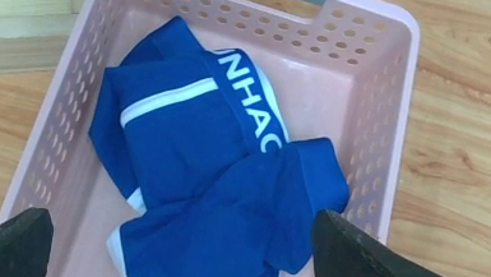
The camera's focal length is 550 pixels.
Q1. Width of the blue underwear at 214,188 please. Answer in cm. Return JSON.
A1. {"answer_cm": 17.2}

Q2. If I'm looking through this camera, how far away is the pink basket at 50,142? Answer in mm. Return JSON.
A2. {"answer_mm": 327}

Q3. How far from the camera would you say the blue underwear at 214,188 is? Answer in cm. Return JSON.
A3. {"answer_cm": 34.7}

